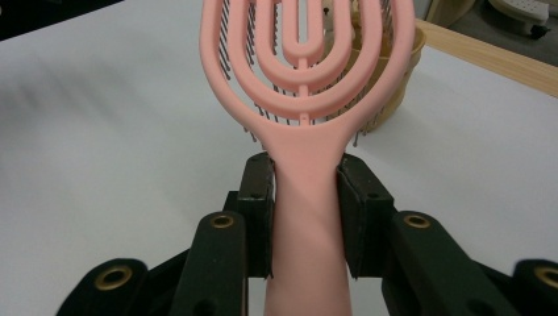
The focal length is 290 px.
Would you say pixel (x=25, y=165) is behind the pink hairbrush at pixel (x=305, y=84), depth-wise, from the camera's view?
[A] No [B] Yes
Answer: B
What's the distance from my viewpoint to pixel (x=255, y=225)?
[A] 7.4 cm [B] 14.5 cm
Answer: A
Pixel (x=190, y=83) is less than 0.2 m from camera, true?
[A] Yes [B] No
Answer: B
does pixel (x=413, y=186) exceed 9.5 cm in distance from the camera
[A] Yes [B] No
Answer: A
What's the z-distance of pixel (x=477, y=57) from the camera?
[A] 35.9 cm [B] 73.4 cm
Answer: A
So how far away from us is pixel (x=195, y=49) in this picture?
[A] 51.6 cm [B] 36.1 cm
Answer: B
